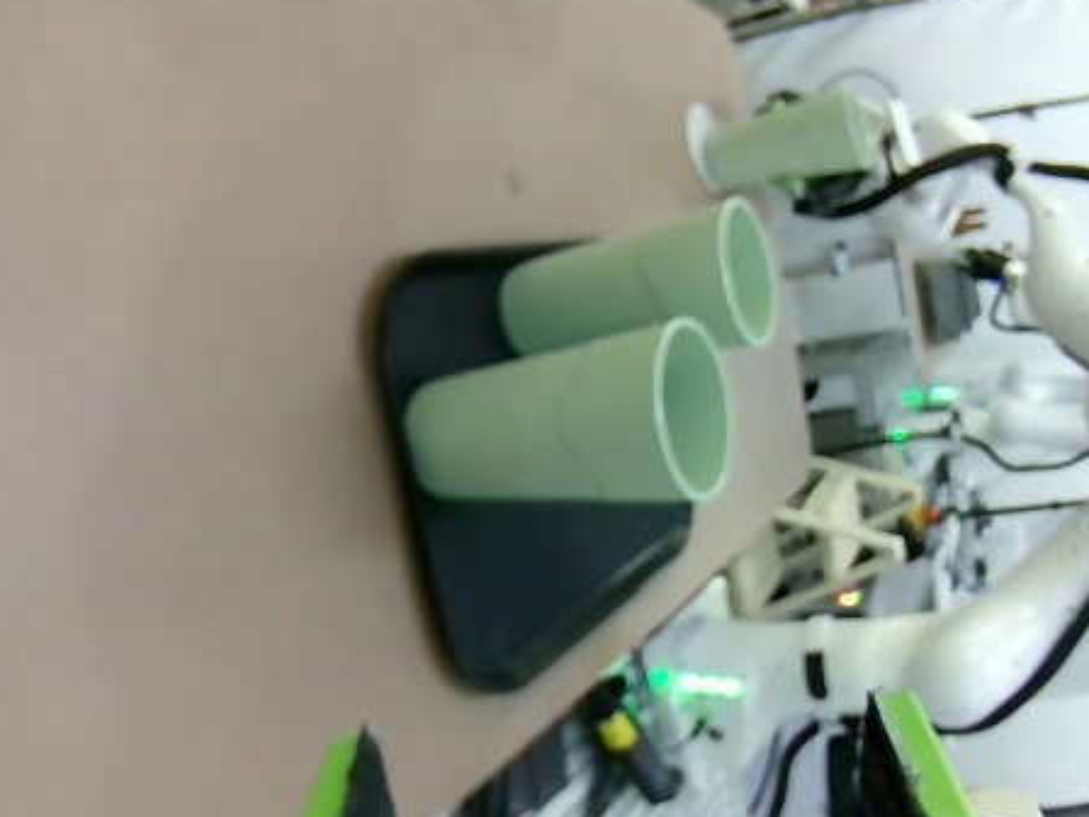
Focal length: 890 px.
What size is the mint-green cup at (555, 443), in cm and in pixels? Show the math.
True size ~ 16.9 cm
Opposite edges: (419, 478), (730, 399)
Apparent size = sqrt((730 - 419)**2 + (478 - 399)**2) = 321 px
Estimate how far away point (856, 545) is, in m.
2.05
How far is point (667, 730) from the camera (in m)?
0.96
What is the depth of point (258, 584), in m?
0.39
